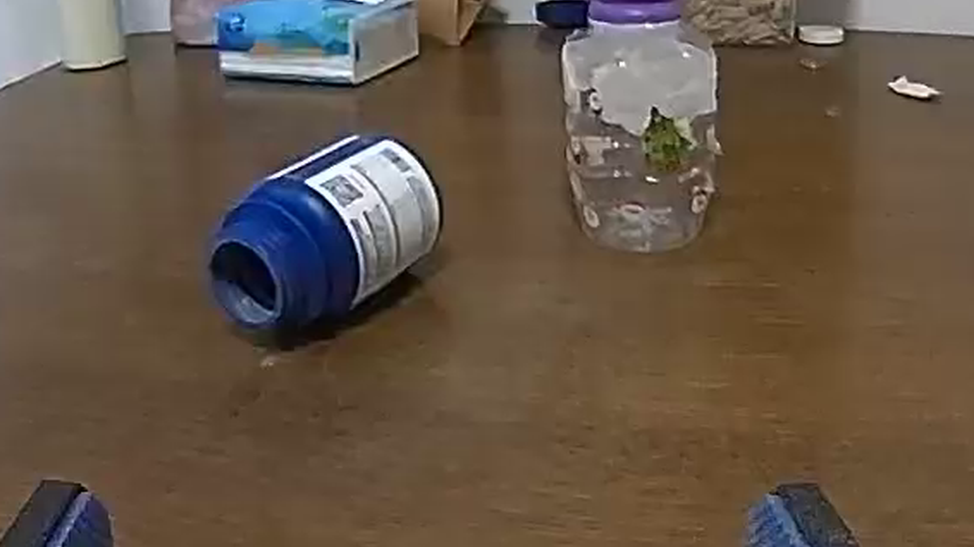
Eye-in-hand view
(1) If an object sitting exactly at the photo's centre swapped places with the blue bottle at (336, 226), which way would the blue bottle at (336, 226) move, right or left?
[A] right [B] left
Solution: [A] right
(2) If the image centre were the origin and the x-axis pointed right, would the blue bottle at (336, 226)'s x value be negative or positive?
[A] positive [B] negative
Solution: [B] negative
